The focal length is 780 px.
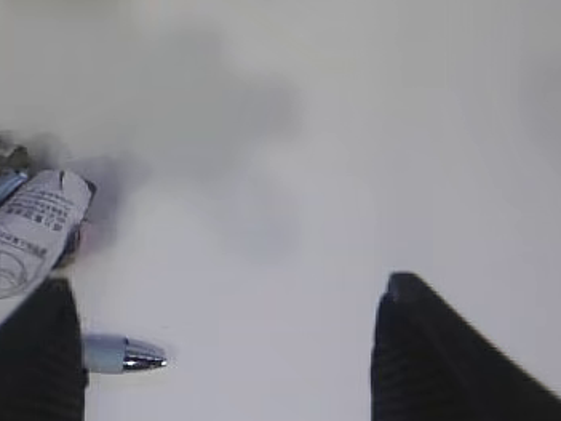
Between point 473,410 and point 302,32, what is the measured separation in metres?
0.269

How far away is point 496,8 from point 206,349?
0.631 ft

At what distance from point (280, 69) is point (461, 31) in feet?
0.268

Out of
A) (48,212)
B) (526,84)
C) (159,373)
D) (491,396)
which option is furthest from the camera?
(526,84)

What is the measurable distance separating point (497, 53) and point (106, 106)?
0.171 meters

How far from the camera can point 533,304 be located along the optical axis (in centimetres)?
33.5

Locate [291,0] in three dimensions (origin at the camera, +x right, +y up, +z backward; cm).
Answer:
(0.5, 9.1, -33.6)

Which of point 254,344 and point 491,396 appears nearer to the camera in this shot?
point 491,396

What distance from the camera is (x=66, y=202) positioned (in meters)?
0.294

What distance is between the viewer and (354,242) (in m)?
0.329

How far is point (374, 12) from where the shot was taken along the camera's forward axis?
1.114 feet

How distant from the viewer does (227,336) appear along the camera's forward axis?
0.318m

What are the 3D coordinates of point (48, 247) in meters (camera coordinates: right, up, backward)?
(-0.087, -0.014, -0.292)

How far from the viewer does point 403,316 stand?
10.6 cm

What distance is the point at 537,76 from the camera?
0.345m

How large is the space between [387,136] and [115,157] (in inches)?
4.52

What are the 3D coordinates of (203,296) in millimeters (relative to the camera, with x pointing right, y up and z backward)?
(-31, -35, -319)

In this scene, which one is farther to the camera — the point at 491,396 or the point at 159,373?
the point at 159,373

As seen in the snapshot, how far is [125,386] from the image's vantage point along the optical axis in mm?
312

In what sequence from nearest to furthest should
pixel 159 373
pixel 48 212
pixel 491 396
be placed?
1. pixel 491 396
2. pixel 48 212
3. pixel 159 373

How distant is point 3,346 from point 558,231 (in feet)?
0.943

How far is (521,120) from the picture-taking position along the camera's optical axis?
34.3 cm

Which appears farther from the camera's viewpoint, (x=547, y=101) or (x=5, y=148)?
(x=547, y=101)
